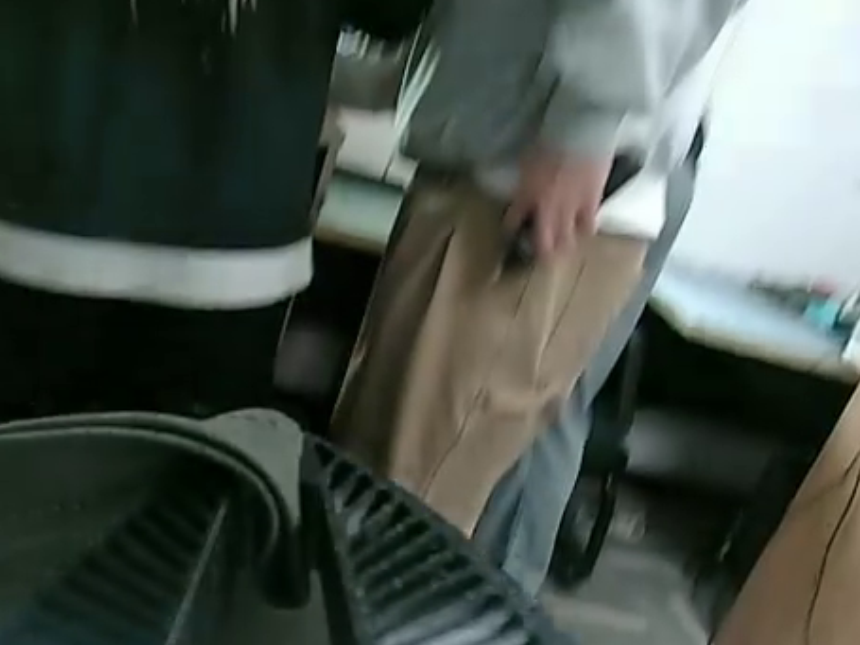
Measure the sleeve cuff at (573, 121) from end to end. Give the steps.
True span ~ 7.3 cm
Edge pixels: (545, 112), (618, 137)
Span in the image = sqrt((618 - 545)**2 + (137 - 112)**2) = 77 px
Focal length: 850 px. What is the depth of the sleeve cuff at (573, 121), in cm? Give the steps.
Distance from the camera = focal length * true span / span in the image = 850 * 7.3 / 77 = 80.6 cm
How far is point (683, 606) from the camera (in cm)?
205.2
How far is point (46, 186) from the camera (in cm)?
76.0
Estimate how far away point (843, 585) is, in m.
1.662
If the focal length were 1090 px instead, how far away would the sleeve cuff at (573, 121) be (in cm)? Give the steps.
Distance from the camera = focal length * true span / span in the image = 1090 * 7.3 / 77 = 103.3 cm
